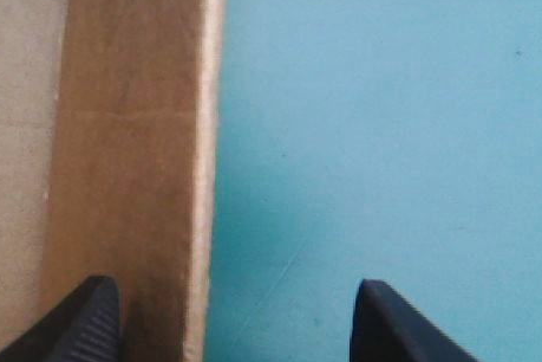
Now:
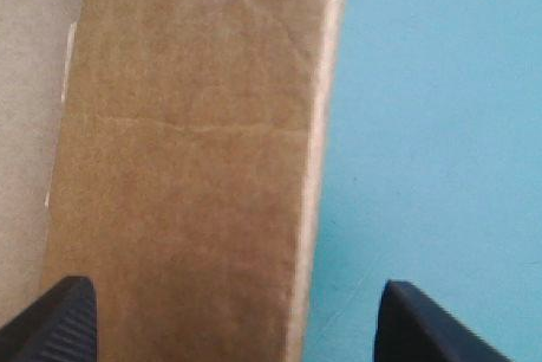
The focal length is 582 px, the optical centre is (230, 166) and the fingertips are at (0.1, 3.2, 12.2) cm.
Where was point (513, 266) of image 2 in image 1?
[440, 233]
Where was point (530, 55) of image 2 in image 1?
[448, 21]
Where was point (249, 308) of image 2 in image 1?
[160, 288]
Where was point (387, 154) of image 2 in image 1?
[314, 128]
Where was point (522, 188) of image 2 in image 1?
[446, 155]
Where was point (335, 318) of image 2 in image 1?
[270, 293]
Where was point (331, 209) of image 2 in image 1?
[261, 188]
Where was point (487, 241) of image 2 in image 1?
[413, 210]
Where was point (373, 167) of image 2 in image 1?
[301, 142]
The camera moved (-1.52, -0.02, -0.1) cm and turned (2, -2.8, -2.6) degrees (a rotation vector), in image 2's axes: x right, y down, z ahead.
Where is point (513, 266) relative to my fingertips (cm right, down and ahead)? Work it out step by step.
In image 1: (440, 233)
Lens distortion: small
Corrected for the turn = (440, 233) rotated by (-2, 2.8, 2.6) degrees = (470, 266)
Disparity in x = 470 - 513 = -43 px
Pixels from centre = 470 - 230 = 240 px
Depth = (focal length × move right - pixels from centre × move ahead) / disparity = (582 × (-1.52) - 240 × (-0.1)) / (-43) = (-884.64 - (-24)) / (-43) = -860.64 / (-43) = 20.0 cm
Right of the camera = (x - centre x) × depth / focal length = (513 - 230) × 20.0 / 582 = 9.7 cm
Down from the camera = (y - centre y) × depth / focal length = (266 - 166) × 20.0 / 582 = 3.4 cm
Offset = (right, down, depth) - fingertips = (9.7, 3.4, 20.0) - (0.1, 3.2, 12.2) = (9.6, 0.2, 7.8) cm
If I closed now, would that point be between the fingertips? no
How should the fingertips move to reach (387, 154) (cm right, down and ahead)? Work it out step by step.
In image 1: (314, 128)
Lens distortion: small
Corrected for the turn = (314, 128) rotated by (-2, 2.8, 2.6) degrees = (344, 153)
Disparity in x = 344 - 387 = -43 px
Pixels from centre = 344 - 230 = 114 px
Depth = (focal length × move right - pixels from centre × move ahead) / disparity = (582 × (-1.52) - 114 × (-0.1)) / (-43) = (-884.64 - (-11.4)) / (-43) = -873.24 / (-43) = 20.3 cm
Right of the camera = (x - centre x) × depth / focal length = (387 - 230) × 20.3 / 582 = 5.5 cm
Down from the camera = (y - centre y) × depth / focal length = (154 - 166) × 20.3 / 582 = -0.4 cm
Offset = (right, down, depth) - fingertips = (5.5, -0.4, 20.3) - (0.1, 3.2, 12.2) = (5.4, -3.6, 8.1) cm
If I closed now, would that point be between the fingertips? no
